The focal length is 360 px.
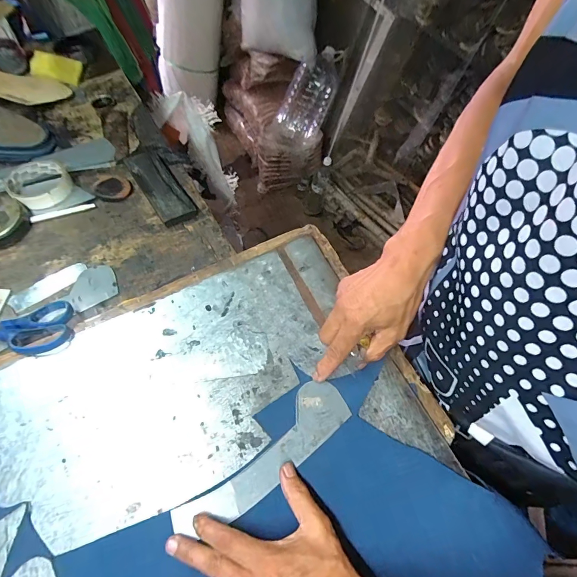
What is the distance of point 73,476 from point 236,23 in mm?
2047

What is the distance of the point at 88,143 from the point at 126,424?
0.515 m

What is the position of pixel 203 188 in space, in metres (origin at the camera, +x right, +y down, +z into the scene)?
(-0.237, -0.280, 0.996)

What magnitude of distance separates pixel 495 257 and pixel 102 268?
46.7 centimetres

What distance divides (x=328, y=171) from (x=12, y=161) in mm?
1298

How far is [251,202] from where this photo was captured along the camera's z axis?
174.1cm

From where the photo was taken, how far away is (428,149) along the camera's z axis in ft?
5.244

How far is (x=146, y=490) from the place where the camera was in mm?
349

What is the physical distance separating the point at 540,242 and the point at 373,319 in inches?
6.32

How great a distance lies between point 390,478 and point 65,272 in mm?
474

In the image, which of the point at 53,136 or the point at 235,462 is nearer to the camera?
the point at 235,462

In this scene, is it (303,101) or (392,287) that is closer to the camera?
(392,287)

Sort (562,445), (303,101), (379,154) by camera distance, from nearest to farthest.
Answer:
(562,445), (303,101), (379,154)

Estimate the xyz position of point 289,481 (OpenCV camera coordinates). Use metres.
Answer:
(0.001, 0.184, 0.340)

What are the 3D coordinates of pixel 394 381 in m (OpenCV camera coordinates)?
(0.120, 0.105, 0.403)

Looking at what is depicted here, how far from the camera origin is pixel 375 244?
5.462 ft

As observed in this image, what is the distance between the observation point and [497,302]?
26.6 centimetres

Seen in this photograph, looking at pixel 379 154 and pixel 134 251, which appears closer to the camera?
pixel 134 251

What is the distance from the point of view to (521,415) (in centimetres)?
28.6

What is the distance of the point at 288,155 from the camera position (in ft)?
5.339

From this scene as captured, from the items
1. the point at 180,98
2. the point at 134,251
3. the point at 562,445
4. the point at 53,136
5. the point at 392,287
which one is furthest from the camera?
the point at 180,98

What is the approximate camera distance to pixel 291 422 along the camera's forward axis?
15.04 inches

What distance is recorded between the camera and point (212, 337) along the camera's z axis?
421 millimetres
